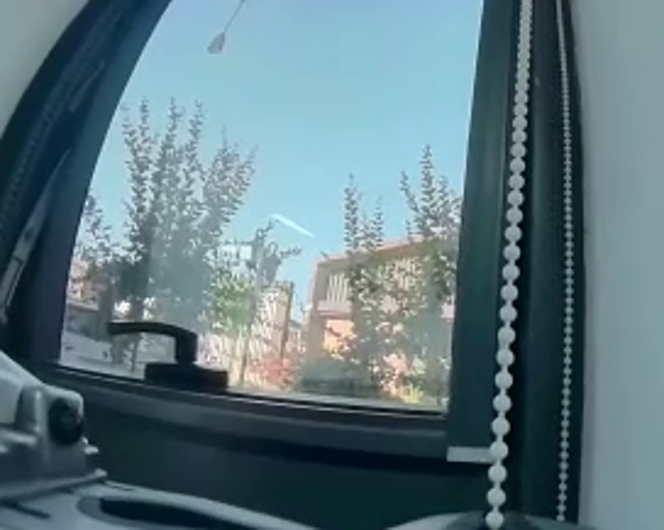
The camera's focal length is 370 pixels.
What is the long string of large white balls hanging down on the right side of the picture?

A beaded blind chain

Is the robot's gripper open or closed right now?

I can't tell, because no gripper fingers are clearly visible in this view.

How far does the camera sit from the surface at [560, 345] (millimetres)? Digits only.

174

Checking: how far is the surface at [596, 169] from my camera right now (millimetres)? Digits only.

183

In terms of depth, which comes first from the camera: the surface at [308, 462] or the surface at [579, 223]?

surface at [579, 223]

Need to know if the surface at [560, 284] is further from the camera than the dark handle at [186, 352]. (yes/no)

no

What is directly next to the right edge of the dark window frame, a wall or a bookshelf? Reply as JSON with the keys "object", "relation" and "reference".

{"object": "wall", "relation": "next to", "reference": "window frame"}

